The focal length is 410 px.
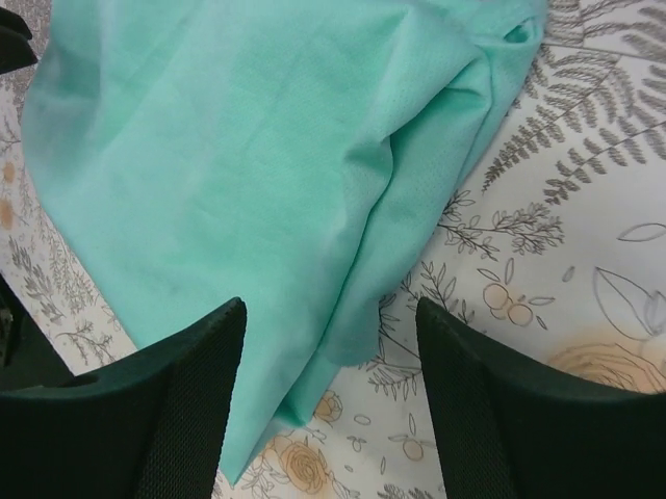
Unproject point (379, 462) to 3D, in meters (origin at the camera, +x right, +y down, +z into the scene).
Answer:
(0.021, 0.094, 0.184)

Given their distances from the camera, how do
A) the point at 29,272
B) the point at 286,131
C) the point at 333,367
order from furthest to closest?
the point at 29,272 → the point at 333,367 → the point at 286,131

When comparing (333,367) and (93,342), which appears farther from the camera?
(93,342)

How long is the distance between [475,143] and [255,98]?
9.1 centimetres

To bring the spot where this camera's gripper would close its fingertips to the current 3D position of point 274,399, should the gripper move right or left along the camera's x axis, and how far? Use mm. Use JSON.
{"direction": "left", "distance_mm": 25}

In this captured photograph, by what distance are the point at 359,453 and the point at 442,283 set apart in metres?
0.092

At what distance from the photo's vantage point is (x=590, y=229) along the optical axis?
13.4cm

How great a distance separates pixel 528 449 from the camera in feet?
0.208

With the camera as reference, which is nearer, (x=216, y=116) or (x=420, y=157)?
(x=420, y=157)

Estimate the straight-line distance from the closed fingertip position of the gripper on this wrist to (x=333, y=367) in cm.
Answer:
4.9

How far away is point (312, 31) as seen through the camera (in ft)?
0.493

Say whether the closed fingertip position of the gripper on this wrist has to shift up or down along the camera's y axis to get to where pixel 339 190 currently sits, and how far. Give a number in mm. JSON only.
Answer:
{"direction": "up", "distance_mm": 43}

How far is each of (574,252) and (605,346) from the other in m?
0.033

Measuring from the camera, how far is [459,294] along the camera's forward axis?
159 mm

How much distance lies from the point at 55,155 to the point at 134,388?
0.771 ft

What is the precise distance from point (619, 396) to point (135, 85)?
239mm

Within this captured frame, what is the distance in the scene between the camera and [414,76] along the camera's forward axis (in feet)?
0.424

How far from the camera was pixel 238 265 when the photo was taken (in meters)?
0.188

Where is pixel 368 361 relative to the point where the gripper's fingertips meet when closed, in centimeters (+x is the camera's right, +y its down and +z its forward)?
(1.7, 2.9, 3.4)

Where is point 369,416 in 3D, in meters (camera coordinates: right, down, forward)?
(0.017, 0.074, 0.185)

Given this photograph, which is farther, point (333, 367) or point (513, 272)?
point (333, 367)

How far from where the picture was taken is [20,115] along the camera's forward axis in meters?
0.341

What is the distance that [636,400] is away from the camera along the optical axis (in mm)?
41

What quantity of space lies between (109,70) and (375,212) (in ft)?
0.576

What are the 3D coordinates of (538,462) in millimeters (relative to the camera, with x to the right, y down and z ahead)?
(31, 31, 61)

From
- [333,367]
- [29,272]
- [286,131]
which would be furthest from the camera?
[29,272]

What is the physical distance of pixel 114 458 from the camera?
0.063 meters
